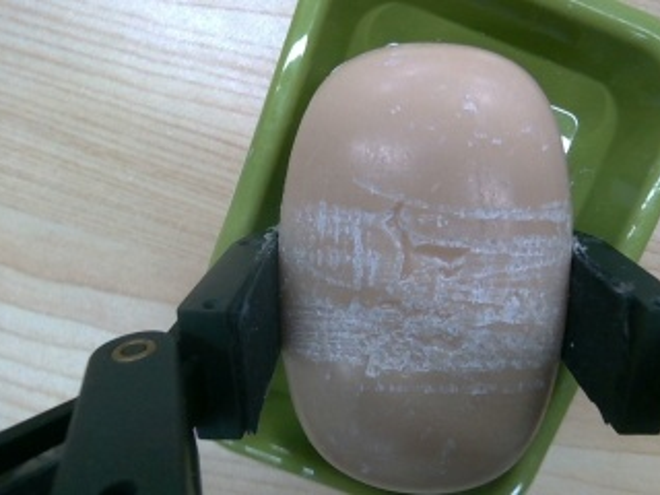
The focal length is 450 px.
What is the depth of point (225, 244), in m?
0.096
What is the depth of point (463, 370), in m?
0.077
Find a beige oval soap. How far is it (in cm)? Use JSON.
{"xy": [427, 232], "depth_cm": 7.1}
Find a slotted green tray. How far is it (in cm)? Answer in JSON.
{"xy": [609, 62], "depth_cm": 10.6}
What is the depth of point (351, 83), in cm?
7.6
